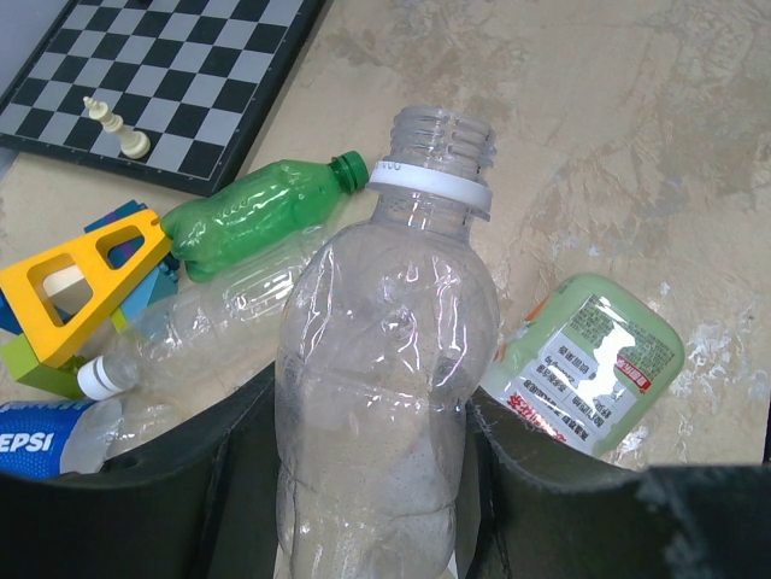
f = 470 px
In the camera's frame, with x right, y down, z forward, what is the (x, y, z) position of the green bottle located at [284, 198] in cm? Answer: (-8.1, -7.0, 34.9)
